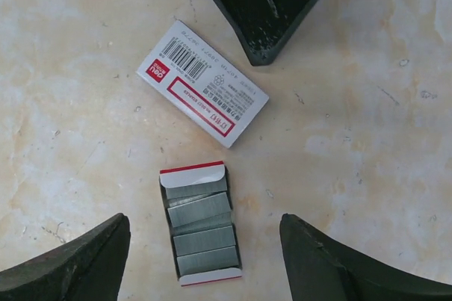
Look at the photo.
Q: gripper pushed 0.19 meters where it points... still short of the small box @ <192, 75>?
A: no
Q: In which direction and by how much should the end effector translate sideways to align with the small box @ <192, 75>?
A: 0.009 meters left
